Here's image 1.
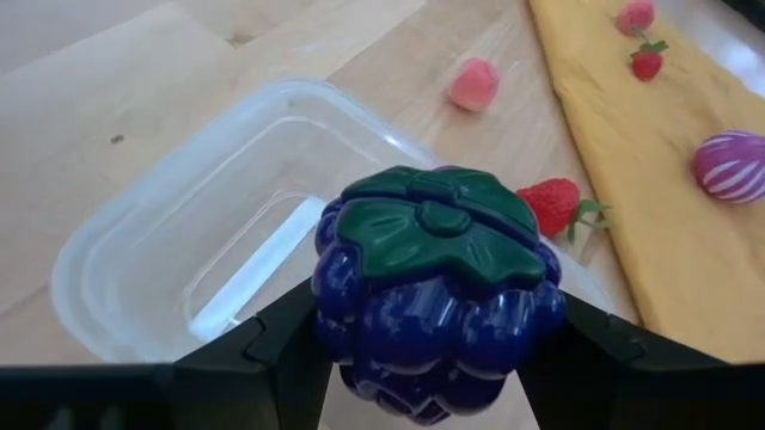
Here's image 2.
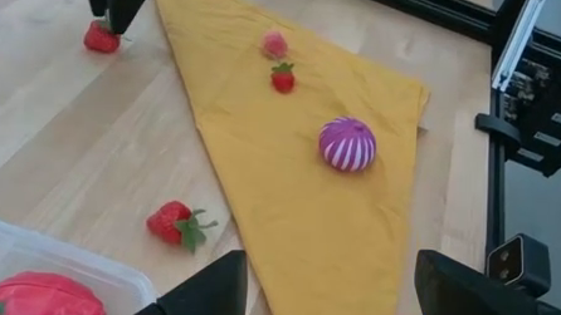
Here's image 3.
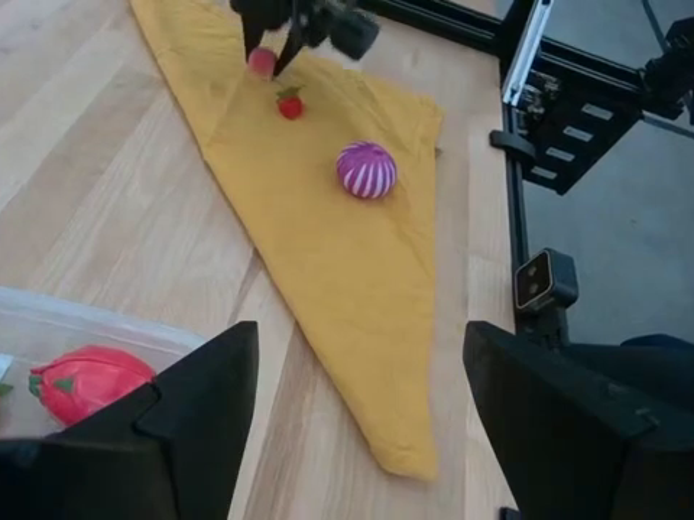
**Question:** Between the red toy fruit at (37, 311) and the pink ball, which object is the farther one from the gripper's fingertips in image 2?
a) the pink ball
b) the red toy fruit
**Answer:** a) the pink ball

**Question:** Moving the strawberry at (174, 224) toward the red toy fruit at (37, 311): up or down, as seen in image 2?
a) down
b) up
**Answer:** a) down

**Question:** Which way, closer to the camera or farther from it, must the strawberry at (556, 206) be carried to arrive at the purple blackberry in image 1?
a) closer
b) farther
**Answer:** a) closer

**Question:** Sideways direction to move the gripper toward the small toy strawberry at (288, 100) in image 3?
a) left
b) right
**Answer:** a) left

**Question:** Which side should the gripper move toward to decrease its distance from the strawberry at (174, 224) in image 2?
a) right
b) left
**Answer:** b) left

